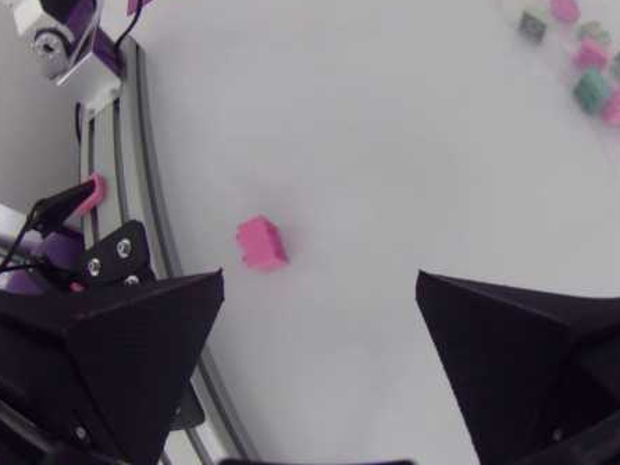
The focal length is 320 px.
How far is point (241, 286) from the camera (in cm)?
22.7
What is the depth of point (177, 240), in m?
0.250
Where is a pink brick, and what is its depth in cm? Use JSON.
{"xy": [257, 237], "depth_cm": 20.3}
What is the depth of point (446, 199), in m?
0.218
